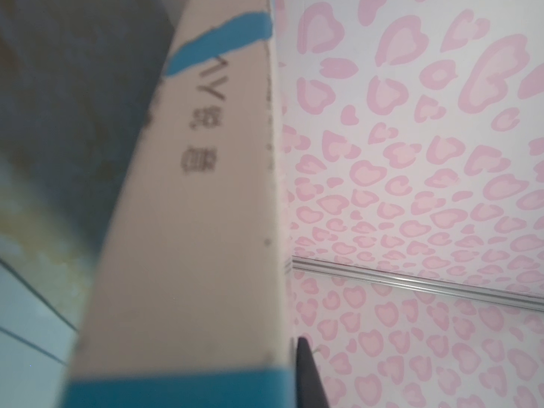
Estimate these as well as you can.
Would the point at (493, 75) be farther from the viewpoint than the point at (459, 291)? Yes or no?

No

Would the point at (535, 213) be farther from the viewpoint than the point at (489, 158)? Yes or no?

Yes

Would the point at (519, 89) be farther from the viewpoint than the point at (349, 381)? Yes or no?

No

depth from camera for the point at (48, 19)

It's roughly 13.7cm from the lens.

